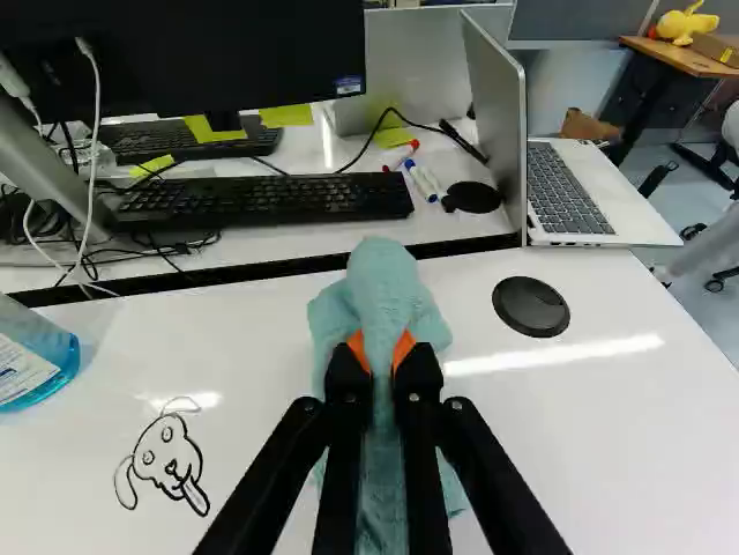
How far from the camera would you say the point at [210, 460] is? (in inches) About 9.5 in.
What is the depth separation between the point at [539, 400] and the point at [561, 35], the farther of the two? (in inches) About 48.5 in.
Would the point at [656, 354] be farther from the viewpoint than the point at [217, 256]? Nope.
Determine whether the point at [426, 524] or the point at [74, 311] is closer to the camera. The point at [426, 524].
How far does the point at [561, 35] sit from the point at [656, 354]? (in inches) About 80.7 in.
